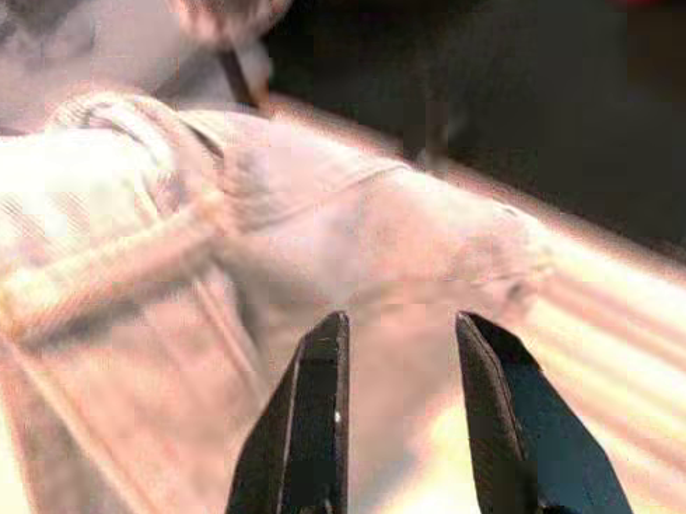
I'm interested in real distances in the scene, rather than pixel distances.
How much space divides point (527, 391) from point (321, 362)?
32 millimetres

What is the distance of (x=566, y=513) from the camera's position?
66 millimetres

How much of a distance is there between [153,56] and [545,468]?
0.928 meters

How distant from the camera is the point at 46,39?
0.951 meters

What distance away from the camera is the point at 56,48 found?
0.929m

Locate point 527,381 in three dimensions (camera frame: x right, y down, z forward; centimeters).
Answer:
(2.8, 1.9, 8.6)

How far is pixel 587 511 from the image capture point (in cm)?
6.7

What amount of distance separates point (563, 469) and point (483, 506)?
1.9 centimetres

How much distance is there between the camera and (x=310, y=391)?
8.5cm

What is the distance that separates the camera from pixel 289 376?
0.088 metres

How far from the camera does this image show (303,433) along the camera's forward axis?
0.257 feet

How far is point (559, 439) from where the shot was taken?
7.6cm

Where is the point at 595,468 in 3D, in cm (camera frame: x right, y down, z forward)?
(3.3, 2.7, 7.3)

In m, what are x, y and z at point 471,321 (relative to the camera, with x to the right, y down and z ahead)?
(0.023, 0.012, 0.104)

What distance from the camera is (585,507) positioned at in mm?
67

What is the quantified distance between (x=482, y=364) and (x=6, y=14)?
1.176 meters
